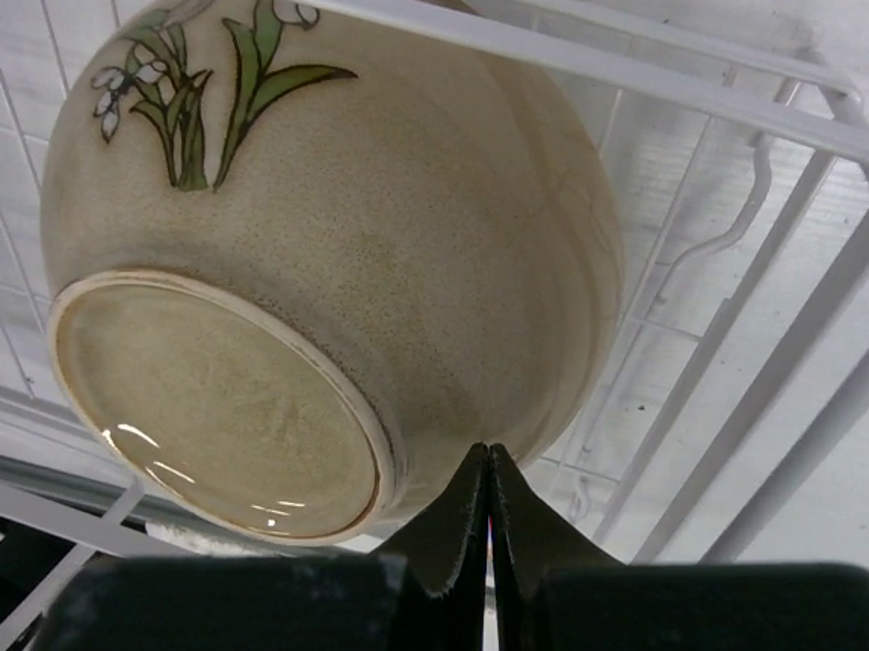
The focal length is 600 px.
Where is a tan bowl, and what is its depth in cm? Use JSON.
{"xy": [378, 225], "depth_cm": 11.7}
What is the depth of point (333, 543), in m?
0.162
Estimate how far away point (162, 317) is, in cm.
13.0
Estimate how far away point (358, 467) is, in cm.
14.1
